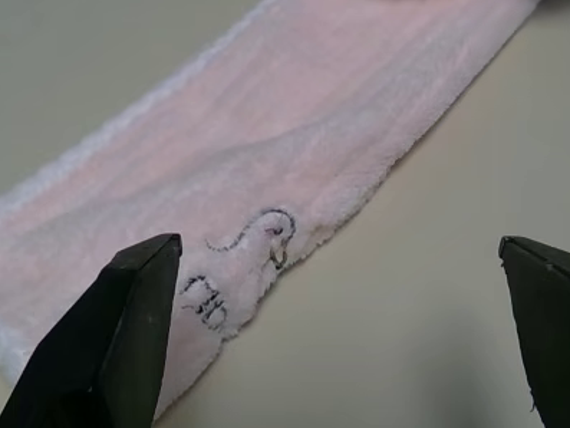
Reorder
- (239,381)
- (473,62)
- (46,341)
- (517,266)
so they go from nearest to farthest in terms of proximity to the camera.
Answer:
(46,341) < (517,266) < (239,381) < (473,62)

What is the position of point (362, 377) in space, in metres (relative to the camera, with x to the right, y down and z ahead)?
(0.023, 0.049, 0.171)

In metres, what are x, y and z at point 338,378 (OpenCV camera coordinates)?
(0.016, 0.049, 0.172)

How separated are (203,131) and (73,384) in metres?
0.170

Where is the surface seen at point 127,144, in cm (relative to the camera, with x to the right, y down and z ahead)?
(-6.4, -2.8, 22.8)

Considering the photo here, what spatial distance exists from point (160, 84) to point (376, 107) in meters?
0.094

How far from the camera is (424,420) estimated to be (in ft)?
0.529

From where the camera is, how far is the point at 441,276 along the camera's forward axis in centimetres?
18.8

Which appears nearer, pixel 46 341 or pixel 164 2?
pixel 46 341

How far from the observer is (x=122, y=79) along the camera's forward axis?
0.273 metres

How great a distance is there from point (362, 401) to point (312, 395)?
15 millimetres

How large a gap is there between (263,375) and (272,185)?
0.217 feet

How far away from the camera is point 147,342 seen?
10.1 centimetres

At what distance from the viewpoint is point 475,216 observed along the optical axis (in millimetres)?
200

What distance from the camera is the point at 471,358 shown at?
17.0 centimetres

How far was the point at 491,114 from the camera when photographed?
8.96 inches

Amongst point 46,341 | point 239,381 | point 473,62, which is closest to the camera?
point 46,341

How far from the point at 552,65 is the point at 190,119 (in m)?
0.156

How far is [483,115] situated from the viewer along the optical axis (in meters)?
0.228

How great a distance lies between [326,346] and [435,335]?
34mm

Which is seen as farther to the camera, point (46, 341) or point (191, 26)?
point (191, 26)

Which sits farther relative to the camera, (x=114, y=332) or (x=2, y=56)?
(x=2, y=56)

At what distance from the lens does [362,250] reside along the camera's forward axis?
0.198 m
